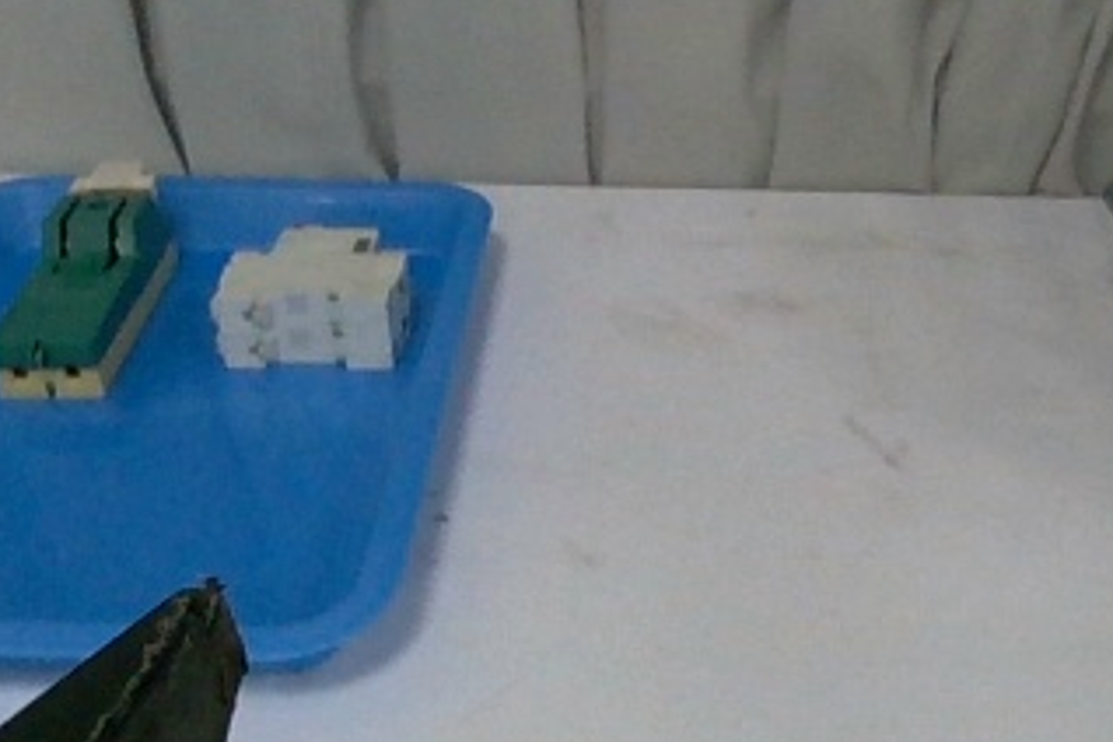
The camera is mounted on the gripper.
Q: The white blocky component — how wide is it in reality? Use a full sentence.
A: The span of the white blocky component from edge to edge is 8.1 centimeters.
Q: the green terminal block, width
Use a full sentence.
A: Edge to edge, the green terminal block spans 5.3 centimeters.
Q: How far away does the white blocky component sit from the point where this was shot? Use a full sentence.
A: The white blocky component sits 58.2 centimeters from the camera.
